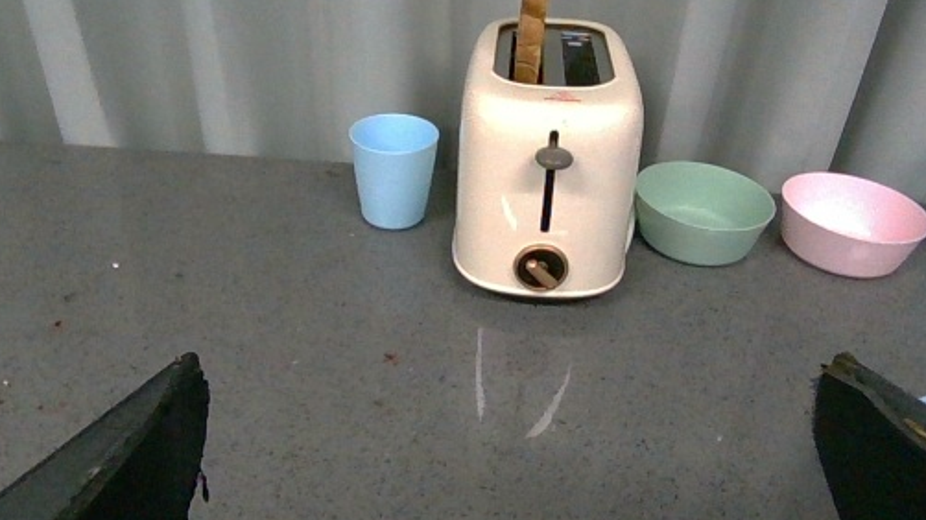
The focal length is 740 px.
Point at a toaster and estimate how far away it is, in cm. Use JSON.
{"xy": [550, 146], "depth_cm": 48.7}
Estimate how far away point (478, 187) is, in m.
0.531
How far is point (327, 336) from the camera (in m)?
0.537
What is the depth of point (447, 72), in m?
0.733
